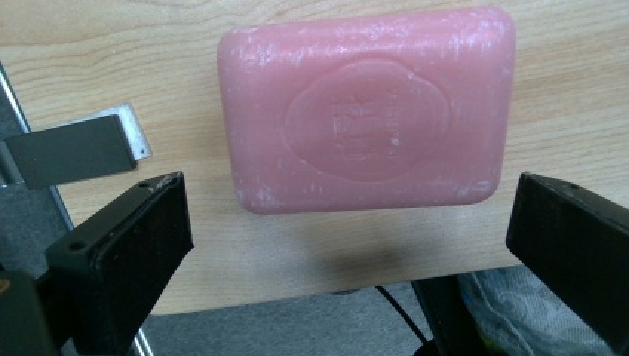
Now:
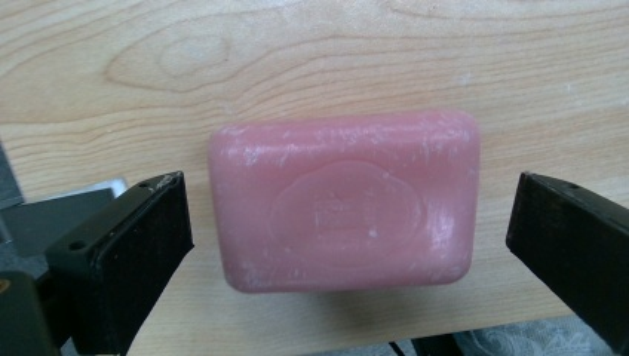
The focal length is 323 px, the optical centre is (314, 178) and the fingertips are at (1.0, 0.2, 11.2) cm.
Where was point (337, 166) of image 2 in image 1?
[358, 64]
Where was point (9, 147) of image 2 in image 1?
[11, 72]
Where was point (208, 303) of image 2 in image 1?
[218, 239]
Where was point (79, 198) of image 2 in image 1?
[84, 125]
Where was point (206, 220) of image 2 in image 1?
[216, 148]
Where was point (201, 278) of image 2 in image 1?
[211, 212]
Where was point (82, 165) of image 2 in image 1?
[87, 91]
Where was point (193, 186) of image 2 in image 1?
[203, 112]
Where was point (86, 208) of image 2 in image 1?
[92, 136]
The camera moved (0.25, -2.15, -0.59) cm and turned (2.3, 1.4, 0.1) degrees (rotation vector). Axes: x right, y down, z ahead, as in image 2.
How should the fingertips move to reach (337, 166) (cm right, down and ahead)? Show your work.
Match in image 1: (358, 64)
Lens distortion: small
With the camera's turn undone = (358, 64) rotated by (-2.3, -1.4, -0.1) degrees = (349, 79)
Shift in y = 79 − 166 = -87 px
Pixels from centre = 79 − 178 = -99 px
Depth = (focal length × move down − pixels from centre × move ahead) / shift = (323 × (-2.15) − (-99) × (-0.59)) / (-87) = (-694.45 − 58.41) / (-87) = -752.86 / (-87) = 8.7 cm
Right of the camera = (x − centre x) × depth / focal length = (337 − 314) × 8.7 / 323 = 0.6 cm
Down from the camera = (y − centre y) × depth / focal length = (166 − 178) × 8.7 / 323 = -0.3 cm
From the fingertips = (right, down, depth) − fingertips = (0.6, -0.3, 8.7) − (1.0, 0.2, 11.2) = (-0.4, -0.5, -2.5) cm
If I closed now, would that point be between the fingertips? maybe
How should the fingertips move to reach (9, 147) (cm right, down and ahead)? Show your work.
Match in image 1: (11, 72)
Lens distortion: small
With the camera's turn undone = (11, 72) rotated by (-2.3, -1.4, -0.1) degrees = (0, 84)
Shift in y = 84 − 147 = -63 px
Pixels from centre = 84 − 178 = -94 px
Depth = (focal length × move down − pixels from centre × move ahead) / shift = (323 × (-2.15) − (-94) × (-0.59)) / (-63) = (-694.45 − 55.46) / (-63) = -749.91 / (-63) = 11.9 cm
Right of the camera ≈ -11.4 cm
Down from the camera ≈ -1.1 cm
From the fingertips = (right, down, depth) − fingertips = (-11.4, -1.1, 11.9) − (1.0, 0.2, 11.2) = (-12.4, -1.3, 0.7) cm
If I closed now, would that point be between the fingertips? no
